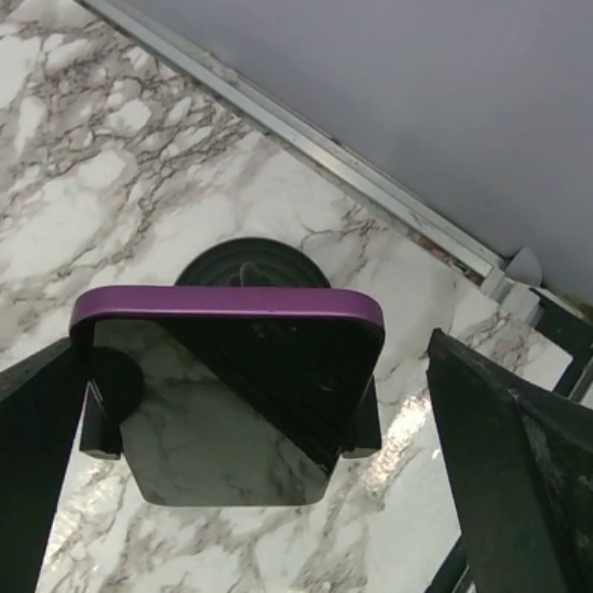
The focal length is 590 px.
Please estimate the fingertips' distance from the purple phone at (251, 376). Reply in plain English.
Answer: Straight-line range from the fingertips to the purple phone at (251, 376): 9 millimetres.
